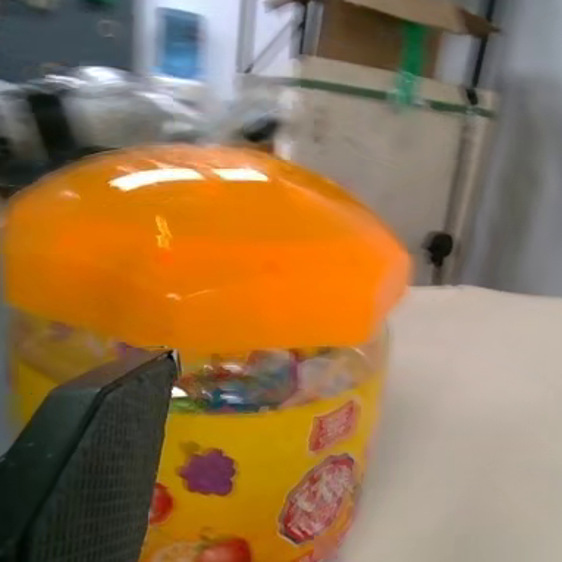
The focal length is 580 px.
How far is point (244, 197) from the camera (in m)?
0.176
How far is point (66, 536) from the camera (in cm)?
6.1
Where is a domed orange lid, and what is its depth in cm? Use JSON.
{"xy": [182, 247], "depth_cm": 15.7}
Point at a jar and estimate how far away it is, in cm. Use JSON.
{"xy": [225, 257], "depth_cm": 15.8}
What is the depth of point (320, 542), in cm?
21.1
